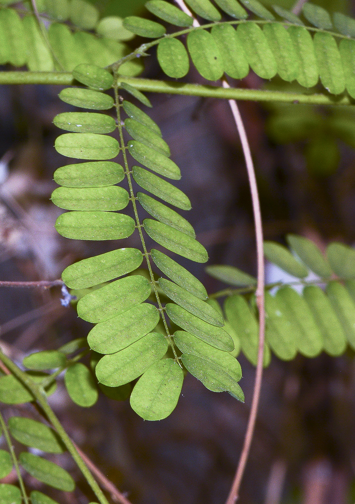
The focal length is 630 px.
Q1. Is the green leaflet at (102, 268) nearer the camera than the surface at (338, 69) is?
A1. Yep.

Q2. Which is more close to camera, the surface at (208, 340) or the surface at (244, 334)?
A2. surface at (208, 340)

Q3. At what distance from the camera does the plant stem at (139, 224) appear? Use cm. Leave out the unit.
A3. 13

Q4. Is the surface at (134, 285) at less than 7.4 cm from the camera?
A4. Nope.

Q5. how far the surface at (244, 334) from the green leaflet at (102, 268)
Use cm. Leave out the unit.
A5. 7

